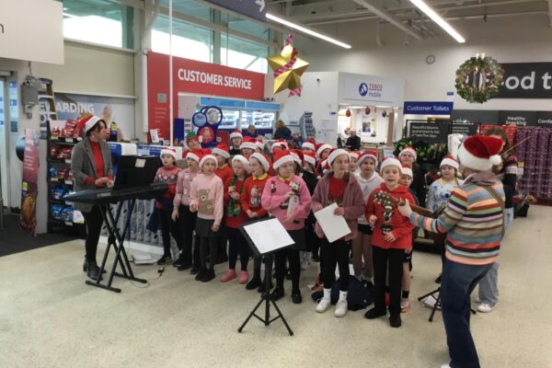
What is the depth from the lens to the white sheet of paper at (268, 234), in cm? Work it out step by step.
Edges: (248, 242), (285, 229)
True size parallel to the image plane ≈ 30.0 cm
Size in pixels = √((285 − 248)² + (242 − 229)²) = 39 px
Focal length ≈ 440 px
Distance = focal length × true size / size in pixels = 440 × 30.0 / 39 = 338.5 cm
